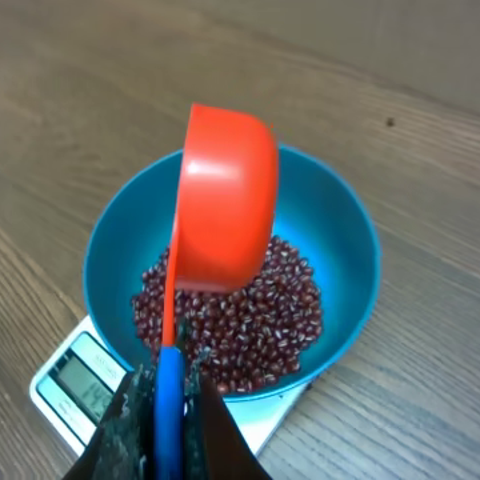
- Along the gripper's forward direction, how far do the fingertips have left to the orange scoop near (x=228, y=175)?
A. 25 mm
B. 13 mm
C. 48 mm
D. 93 mm
- C
- From fingertips to the white scale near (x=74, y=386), what's the distance?
A. 109 mm
B. 244 mm
C. 163 mm
D. 365 mm
- B
- Alignment to the orange scoop, two components please: lateral and vertical.
A. 13 mm to the right; 36 mm up
B. 13 mm to the right; 36 mm down
- A
